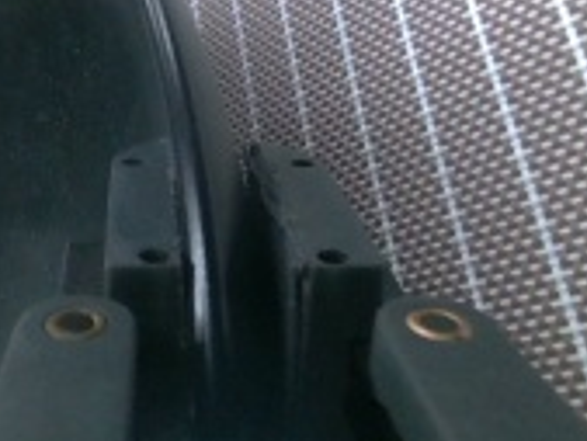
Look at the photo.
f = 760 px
From where this photo was taken, how far away is the surface at [519, 307] (centimeters)?
Around 12.2 cm.
What is the depth value of the surface at [508, 223] (centimeters)?
The depth is 12.4 cm.
The surface at [269, 116] is less than 8.2 cm from camera, true? True or false?
False
